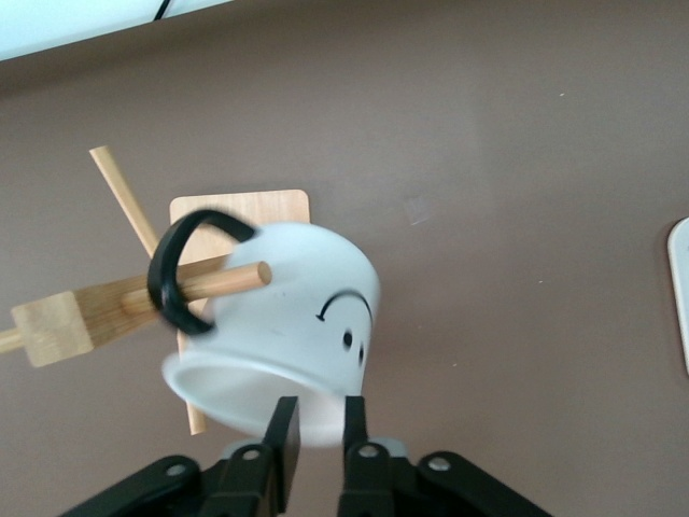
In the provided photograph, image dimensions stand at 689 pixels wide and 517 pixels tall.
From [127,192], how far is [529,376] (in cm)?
47.5

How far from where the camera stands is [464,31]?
0.474 metres

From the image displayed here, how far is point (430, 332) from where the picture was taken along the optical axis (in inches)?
19.75

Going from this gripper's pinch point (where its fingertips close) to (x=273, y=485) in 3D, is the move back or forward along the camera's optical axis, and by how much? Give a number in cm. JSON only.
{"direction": "back", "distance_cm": 4.5}

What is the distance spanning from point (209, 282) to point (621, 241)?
1.664 feet

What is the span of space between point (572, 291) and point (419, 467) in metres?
0.465

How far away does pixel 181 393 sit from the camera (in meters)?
0.195

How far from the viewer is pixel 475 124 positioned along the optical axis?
1.582ft

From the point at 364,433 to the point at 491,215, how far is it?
0.411 metres

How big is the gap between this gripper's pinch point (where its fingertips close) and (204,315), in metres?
0.065

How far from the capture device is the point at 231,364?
0.168 metres

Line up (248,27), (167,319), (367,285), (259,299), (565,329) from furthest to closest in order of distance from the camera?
(565,329)
(248,27)
(367,285)
(259,299)
(167,319)

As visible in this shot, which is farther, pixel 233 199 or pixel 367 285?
pixel 233 199

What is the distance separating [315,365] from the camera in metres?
0.185

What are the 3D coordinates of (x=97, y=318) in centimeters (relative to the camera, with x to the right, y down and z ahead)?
(-9.7, 2.1, 16.1)

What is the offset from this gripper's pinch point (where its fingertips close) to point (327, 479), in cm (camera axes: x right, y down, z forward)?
(-1.5, 20.6, 35.0)

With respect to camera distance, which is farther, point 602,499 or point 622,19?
point 602,499

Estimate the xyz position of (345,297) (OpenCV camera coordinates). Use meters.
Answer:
(-0.002, 0.019, 0.232)

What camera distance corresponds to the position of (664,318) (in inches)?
19.86

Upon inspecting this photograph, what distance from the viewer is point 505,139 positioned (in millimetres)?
484

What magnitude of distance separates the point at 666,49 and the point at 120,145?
0.641 m

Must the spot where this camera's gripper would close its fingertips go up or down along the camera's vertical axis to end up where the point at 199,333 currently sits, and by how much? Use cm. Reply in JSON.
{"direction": "up", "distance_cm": 3.4}

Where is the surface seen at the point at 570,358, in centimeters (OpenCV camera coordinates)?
(27.2, 11.6, 50.7)

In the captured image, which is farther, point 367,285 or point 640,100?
point 640,100

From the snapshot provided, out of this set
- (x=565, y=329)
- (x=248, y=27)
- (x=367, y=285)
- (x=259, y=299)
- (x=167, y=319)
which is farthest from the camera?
(x=565, y=329)

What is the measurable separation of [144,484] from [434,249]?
426 millimetres

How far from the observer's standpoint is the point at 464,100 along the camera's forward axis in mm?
480
